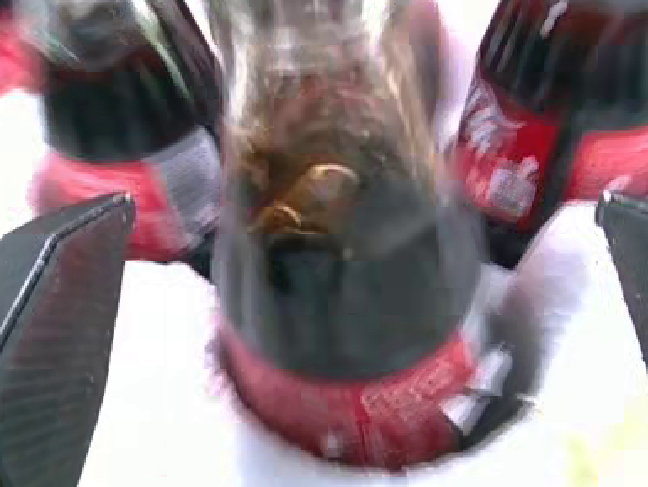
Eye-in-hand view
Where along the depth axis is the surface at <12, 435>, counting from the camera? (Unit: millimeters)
62 mm
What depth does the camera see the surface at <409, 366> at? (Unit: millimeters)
126 mm
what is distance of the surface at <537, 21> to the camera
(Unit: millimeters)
154 mm
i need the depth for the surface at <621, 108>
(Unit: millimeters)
163 mm
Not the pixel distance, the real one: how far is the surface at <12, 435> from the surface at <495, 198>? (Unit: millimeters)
140 mm
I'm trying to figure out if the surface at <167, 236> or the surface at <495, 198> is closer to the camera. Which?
the surface at <167, 236>
